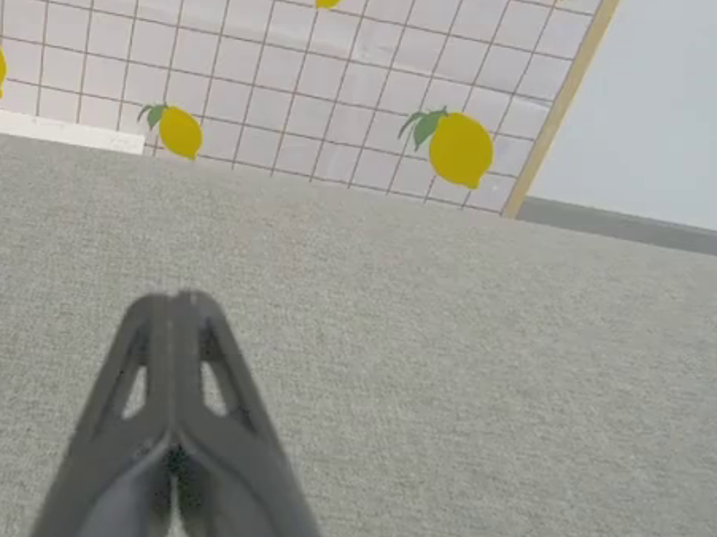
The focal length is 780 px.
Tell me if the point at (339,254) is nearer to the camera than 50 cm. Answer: Yes.
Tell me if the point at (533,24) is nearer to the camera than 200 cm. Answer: Yes.
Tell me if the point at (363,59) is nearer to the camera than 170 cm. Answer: Yes.
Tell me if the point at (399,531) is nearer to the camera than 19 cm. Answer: No.
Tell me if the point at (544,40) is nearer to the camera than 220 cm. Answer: Yes.
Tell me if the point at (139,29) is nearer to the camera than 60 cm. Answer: No.
